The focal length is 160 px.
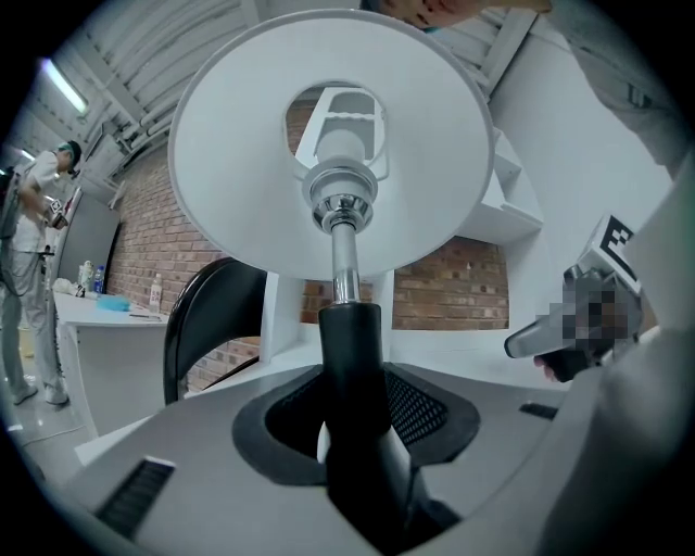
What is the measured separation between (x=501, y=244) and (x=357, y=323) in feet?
3.207

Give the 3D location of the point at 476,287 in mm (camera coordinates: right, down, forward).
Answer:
(612, 37, 676)

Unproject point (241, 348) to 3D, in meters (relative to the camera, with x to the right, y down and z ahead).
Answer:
(-0.467, 0.299, 0.609)

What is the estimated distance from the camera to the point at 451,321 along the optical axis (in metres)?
0.646

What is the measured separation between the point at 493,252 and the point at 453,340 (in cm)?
55.7

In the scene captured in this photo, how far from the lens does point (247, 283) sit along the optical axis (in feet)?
1.069

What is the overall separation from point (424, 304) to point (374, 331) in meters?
0.642

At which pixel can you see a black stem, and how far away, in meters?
(353,369), 0.085 meters

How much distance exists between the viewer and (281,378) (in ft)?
0.260

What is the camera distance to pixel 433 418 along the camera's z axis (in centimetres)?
5.3

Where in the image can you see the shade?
[239,141]

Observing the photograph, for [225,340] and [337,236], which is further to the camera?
[225,340]

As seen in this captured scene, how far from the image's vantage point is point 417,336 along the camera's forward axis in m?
0.559

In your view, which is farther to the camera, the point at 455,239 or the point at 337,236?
the point at 455,239

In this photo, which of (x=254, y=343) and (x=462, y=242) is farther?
(x=462, y=242)

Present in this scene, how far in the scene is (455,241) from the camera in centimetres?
71.1

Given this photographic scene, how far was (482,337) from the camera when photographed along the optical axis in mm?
561

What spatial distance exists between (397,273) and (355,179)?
60.6 centimetres

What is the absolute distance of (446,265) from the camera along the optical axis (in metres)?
0.689

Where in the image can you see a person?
(33,272)
